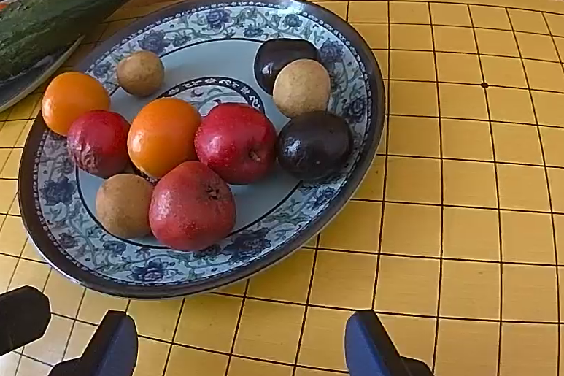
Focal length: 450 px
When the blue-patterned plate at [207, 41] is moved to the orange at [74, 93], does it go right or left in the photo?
left

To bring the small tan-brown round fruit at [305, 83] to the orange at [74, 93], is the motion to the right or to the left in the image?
left

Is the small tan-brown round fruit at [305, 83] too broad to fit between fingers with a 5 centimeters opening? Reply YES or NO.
NO.

